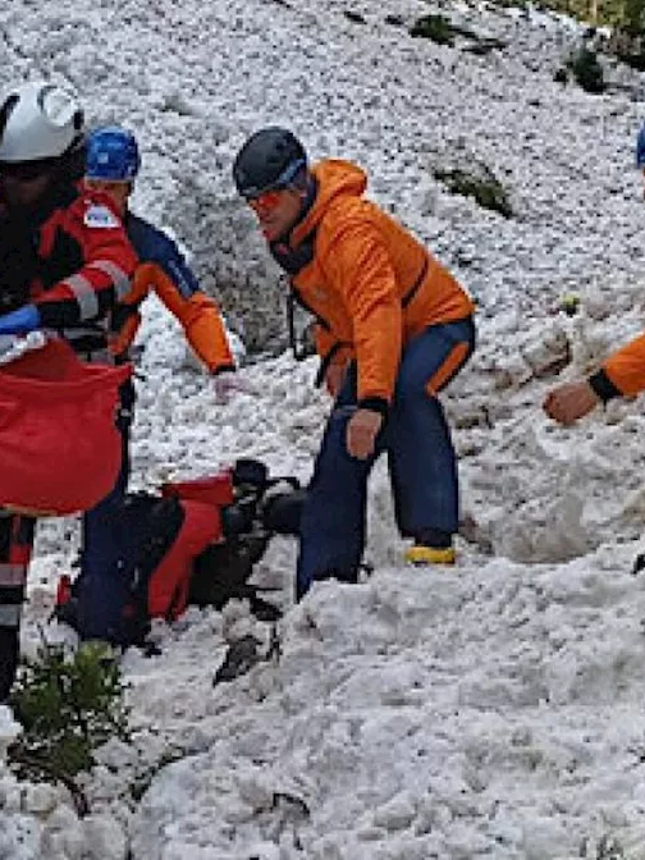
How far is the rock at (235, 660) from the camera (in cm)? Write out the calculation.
Opposite edges: (212, 683), (265, 655)
True size ≈ 18.8 cm
Size in pixels = √((265 - 212)² + (683 - 655)²) = 60 px
Focal length ≈ 1840 px
Depth = focal length × true size / size in pixels = 1840 × 18.8 / 60 = 576.5 cm
